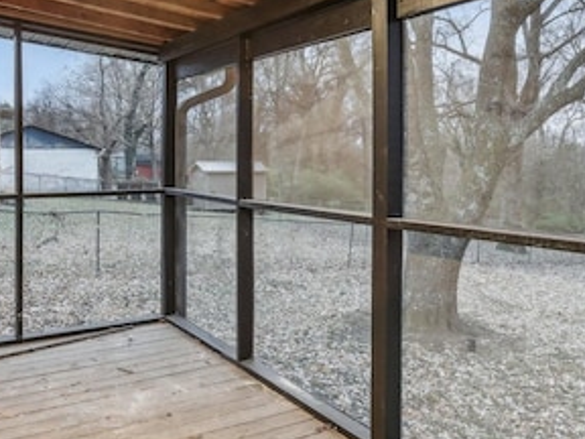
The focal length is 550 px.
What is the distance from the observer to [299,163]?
11.9ft

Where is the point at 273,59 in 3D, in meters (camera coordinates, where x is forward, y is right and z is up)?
(3.73, -0.13, 1.11)

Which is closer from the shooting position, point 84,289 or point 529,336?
point 529,336

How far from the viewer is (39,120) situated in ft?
14.5

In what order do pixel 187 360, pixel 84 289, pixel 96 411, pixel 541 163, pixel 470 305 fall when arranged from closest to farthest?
pixel 541 163 → pixel 470 305 → pixel 96 411 → pixel 187 360 → pixel 84 289

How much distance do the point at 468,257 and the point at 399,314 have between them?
1.49ft

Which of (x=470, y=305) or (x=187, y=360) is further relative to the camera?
(x=187, y=360)

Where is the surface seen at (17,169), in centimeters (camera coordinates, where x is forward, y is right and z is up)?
(431, -214, 40)

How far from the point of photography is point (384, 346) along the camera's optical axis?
2803 mm

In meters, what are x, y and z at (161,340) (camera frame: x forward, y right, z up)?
(4.54, -1.05, -0.95)

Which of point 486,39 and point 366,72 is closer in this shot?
point 486,39

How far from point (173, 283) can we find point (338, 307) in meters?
1.95

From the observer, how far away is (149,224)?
5103mm

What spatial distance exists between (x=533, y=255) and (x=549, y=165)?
15.9 inches

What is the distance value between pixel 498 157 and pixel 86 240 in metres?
3.79

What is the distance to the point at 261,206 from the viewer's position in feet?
12.2

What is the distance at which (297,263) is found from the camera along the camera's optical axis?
3.95m

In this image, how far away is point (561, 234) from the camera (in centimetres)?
212

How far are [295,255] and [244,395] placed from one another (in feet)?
3.21

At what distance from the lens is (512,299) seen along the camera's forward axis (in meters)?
2.57

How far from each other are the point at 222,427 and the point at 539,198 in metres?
2.04

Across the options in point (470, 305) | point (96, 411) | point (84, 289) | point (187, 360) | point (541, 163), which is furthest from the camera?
point (84, 289)

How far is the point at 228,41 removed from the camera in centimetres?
401
